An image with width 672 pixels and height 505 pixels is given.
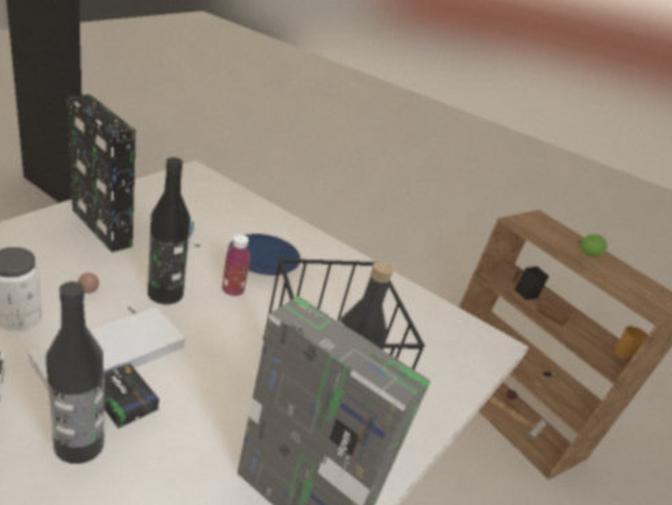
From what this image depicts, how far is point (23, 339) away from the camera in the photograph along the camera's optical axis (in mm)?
1002

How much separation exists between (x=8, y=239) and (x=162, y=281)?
0.399m

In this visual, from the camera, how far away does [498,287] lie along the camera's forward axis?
2.179m

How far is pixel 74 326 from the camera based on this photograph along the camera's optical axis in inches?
28.10

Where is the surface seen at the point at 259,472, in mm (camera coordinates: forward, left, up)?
(845, 110, -321)

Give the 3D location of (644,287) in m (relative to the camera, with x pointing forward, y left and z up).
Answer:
(1.910, -0.904, -0.108)

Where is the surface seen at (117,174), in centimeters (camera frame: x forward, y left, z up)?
(118.2, 44.6, 16.1)

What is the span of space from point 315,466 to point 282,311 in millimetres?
212

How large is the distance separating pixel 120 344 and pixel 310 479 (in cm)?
44.2

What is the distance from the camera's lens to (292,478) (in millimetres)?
802

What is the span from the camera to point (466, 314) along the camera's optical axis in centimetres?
138.0

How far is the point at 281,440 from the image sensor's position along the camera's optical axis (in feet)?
2.584

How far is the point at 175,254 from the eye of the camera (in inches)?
43.73

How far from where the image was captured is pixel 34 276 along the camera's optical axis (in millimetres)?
983

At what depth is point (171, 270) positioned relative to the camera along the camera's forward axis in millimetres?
1128
